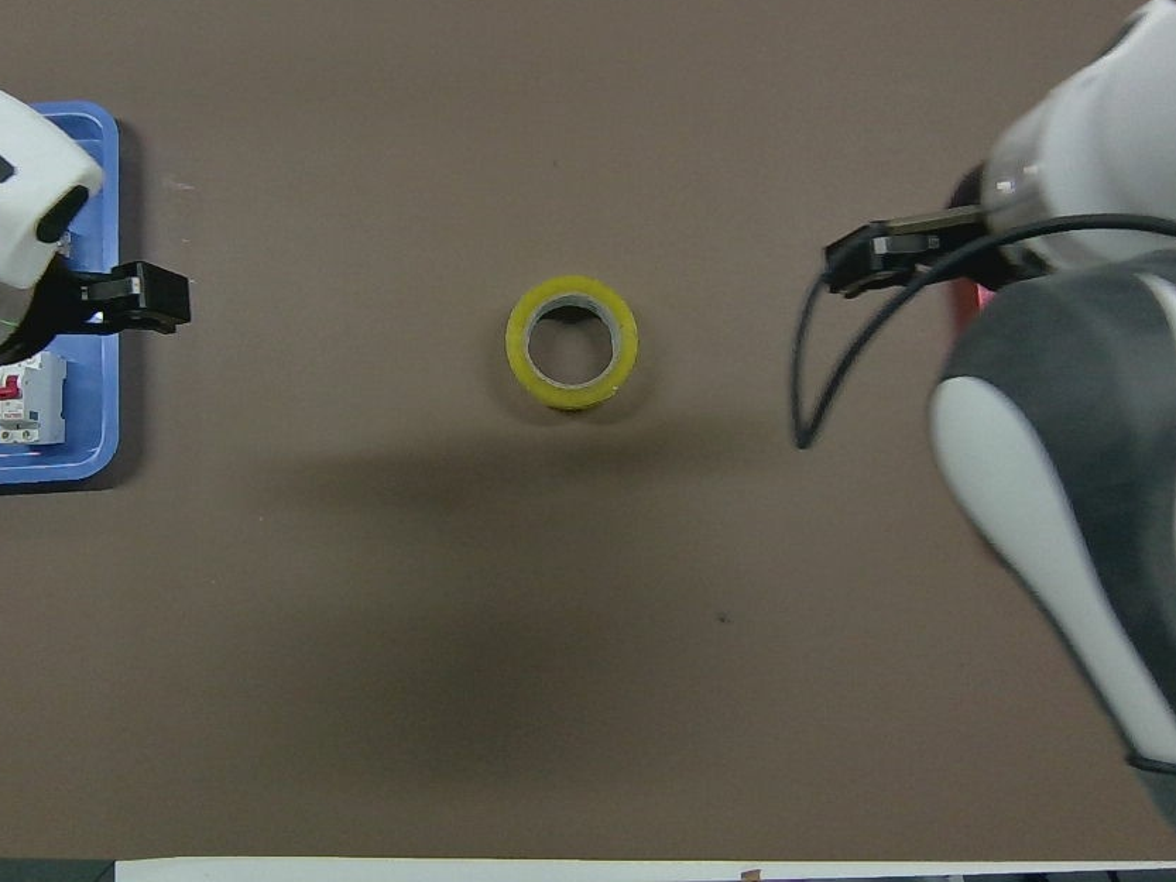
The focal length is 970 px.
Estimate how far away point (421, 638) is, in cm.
83.8
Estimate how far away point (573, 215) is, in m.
0.875
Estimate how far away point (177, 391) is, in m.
0.851
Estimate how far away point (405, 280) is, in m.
0.868
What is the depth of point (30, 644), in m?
0.819
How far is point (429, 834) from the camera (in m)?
0.815
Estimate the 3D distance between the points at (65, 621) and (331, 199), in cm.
43.1
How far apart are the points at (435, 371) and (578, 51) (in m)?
0.322
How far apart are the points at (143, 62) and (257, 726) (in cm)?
60.2
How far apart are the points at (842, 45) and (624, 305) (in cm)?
32.2
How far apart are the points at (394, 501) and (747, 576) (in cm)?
31.4
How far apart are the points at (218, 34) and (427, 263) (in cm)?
28.8
